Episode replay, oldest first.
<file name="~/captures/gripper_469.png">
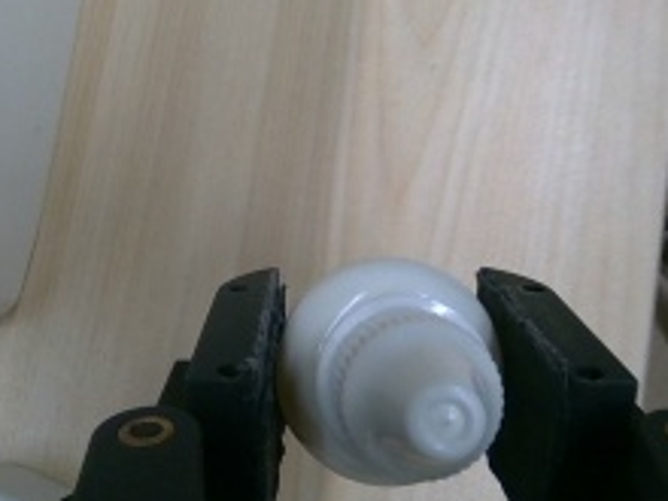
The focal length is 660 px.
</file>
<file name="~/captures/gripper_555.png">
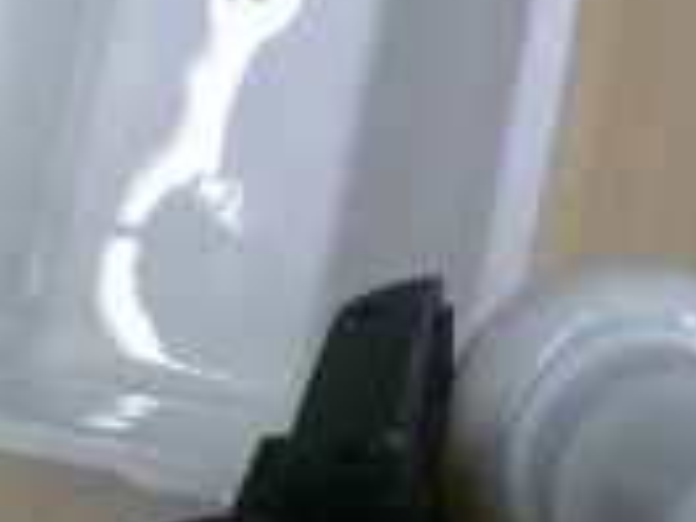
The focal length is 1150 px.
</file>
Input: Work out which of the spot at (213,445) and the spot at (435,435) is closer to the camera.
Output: the spot at (435,435)
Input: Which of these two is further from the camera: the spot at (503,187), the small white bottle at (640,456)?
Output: the spot at (503,187)
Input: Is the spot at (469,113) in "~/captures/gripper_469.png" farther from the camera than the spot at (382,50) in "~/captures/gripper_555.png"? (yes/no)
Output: no
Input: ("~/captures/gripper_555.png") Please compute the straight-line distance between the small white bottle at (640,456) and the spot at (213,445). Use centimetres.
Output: 23.2cm
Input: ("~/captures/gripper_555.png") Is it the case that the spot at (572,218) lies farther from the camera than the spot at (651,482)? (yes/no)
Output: yes
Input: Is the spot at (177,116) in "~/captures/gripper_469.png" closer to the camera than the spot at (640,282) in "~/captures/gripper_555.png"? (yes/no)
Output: no
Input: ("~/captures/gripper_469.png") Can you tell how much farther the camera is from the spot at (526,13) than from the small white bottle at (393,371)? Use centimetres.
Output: 9.3cm
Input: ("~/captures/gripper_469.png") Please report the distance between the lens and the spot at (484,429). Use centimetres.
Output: 7.6cm
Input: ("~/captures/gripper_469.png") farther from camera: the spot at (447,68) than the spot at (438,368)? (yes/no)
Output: yes
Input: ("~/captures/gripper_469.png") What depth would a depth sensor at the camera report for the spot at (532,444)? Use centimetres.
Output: 8.1cm
